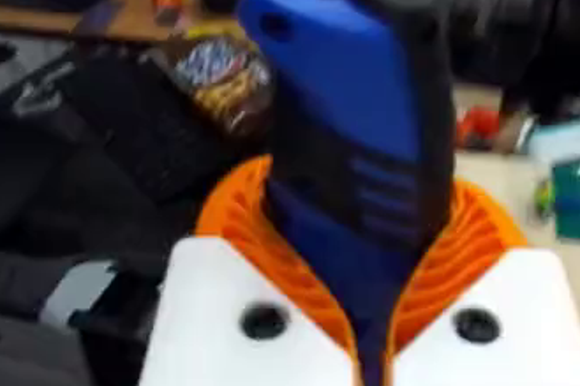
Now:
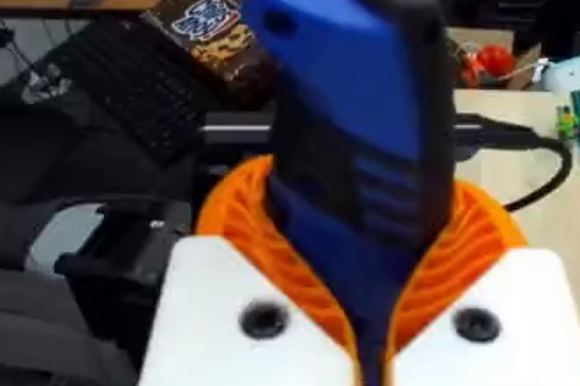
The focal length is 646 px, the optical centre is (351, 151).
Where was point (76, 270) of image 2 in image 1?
[89, 327]
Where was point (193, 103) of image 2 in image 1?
[193, 145]
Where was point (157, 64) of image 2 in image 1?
[159, 104]
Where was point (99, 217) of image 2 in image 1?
[110, 276]
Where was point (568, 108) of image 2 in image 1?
[547, 180]
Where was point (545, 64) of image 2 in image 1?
[530, 127]
